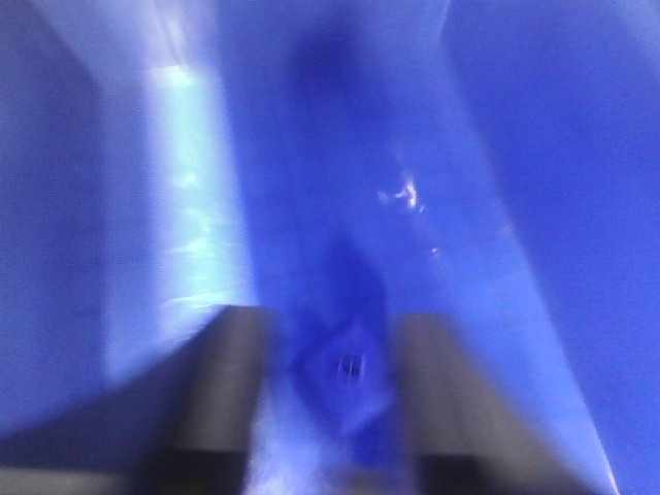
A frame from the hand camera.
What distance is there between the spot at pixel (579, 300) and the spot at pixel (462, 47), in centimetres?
21.9 centimetres
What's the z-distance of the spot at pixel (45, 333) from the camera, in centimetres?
29.2 centimetres
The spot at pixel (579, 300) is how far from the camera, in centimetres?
31.1 centimetres
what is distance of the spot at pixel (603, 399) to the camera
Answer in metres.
0.300 metres
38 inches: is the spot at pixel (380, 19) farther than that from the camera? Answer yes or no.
no
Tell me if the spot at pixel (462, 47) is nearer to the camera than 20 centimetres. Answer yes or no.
no
